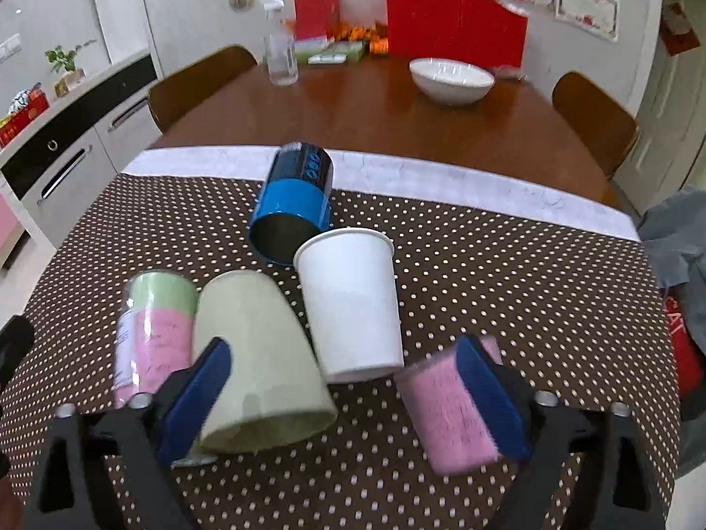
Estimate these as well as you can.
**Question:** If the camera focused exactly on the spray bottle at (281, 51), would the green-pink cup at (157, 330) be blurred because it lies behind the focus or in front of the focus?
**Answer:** in front of the focus

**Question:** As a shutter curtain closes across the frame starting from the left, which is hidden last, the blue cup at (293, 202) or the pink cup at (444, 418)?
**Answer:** the pink cup

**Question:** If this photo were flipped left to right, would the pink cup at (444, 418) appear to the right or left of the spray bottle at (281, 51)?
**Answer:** left

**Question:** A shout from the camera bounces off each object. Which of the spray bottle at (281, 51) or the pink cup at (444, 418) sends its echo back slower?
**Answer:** the spray bottle

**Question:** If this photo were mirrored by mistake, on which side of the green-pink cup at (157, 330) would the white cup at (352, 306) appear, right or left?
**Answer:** left

